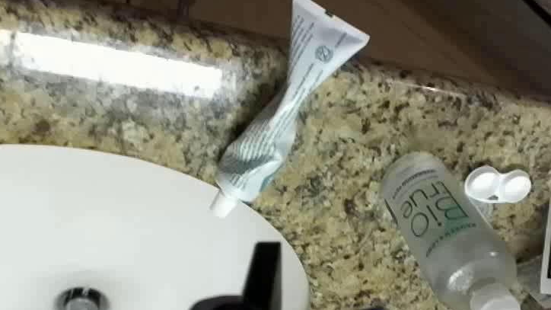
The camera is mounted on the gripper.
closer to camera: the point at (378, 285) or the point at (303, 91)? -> The point at (303, 91), by the look of it.
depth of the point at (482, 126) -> The camera is 41.3 centimetres from the point at (482, 126).
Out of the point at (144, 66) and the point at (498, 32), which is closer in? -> Looks like the point at (144, 66).
